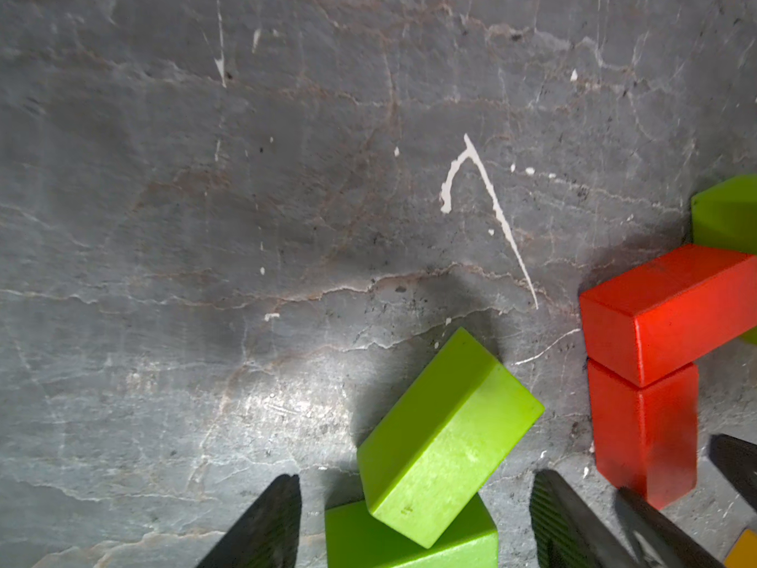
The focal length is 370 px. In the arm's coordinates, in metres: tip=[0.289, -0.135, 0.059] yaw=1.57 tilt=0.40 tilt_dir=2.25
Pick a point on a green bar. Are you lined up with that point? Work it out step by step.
Green bar: pixel (463, 414)
Going straight down, the gripper lands at: (379, 413)
Offset right in the image: about 0.022 m
Offset up in the image: about 0.010 m
Image right, in the arm's axes = (cos(yaw), sin(yaw)) = (cos(1.57), sin(1.57)) = (0.001, 1.000)
Image up, in the arm's axes = (-sin(yaw), cos(yaw)) = (-1.000, 0.001)
Move = offset right * image right + offset up * image up = 0.022 * (0.001, 1.000) + 0.010 * (-1.000, 0.001) = (-0.010, 0.022) m
Goal = tip + move = (0.289, -0.135) + (-0.010, 0.022) = (0.279, -0.113) m
Distance to move = sqrt((-0.010)^2 + 0.022^2) = 0.024 m
Lined up (within 0.02 m)? 0.024 >= 0.02, so no
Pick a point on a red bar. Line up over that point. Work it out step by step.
Red bar: pixel (680, 304)
Going straight down, the gripper lands at: (379, 413)
Offset right in the image: about 0.105 m
Offset up in the image: about 0.037 m
Image right, in the arm's axes = (cos(yaw), sin(yaw)) = (cos(1.57), sin(1.57)) = (0.001, 1.000)
Image up, in the arm's axes = (-sin(yaw), cos(yaw)) = (-1.000, 0.001)
Move = offset right * image right + offset up * image up = 0.105 * (0.001, 1.000) + 0.037 * (-1.000, 0.001) = (-0.037, 0.105) m
Goal = tip + move = (0.289, -0.135) + (-0.037, 0.105) = (0.252, -0.030) m
Distance to move = sqrt((-0.037)^2 + 0.105^2) = 0.111 m
Lined up to begin with (within 0.02 m)? 0.111 >= 0.02, so no
